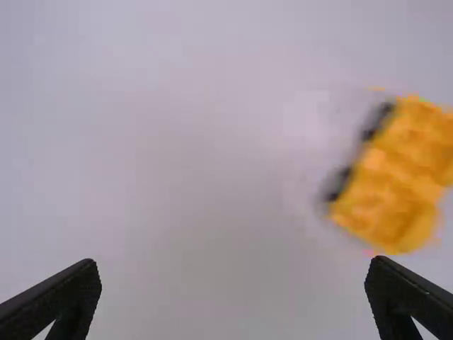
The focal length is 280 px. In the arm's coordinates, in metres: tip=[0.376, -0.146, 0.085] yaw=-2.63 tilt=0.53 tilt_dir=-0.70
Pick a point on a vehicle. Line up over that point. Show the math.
Vehicle: pixel (389, 188)
Spot straight below the gripper: (264, 223)
Error right in the picture ≈ 0.081 m
Error up in the picture ≈ 0.027 m
Picture right, in the arm's axes = (cos(yaw), sin(yaw)) = (cos(-2.63), sin(-2.63)) = (-0.872, -0.490)
Picture up, in the arm's axes = (-sin(yaw), cos(yaw)) = (0.490, -0.872)
Move = error right * picture right + error up * picture up = 0.081 * (-0.872, -0.490) + 0.027 * (0.490, -0.872) = (-0.057, -0.063) m
Goal = tip + move = (0.376, -0.146) + (-0.057, -0.063) = (0.319, -0.209) m
Length of the move = sqrt((-0.057)^2 + (-0.063)^2) = 0.085 m
Lined up before the move (within 0.02 m)? 0.085 >= 0.02, so no
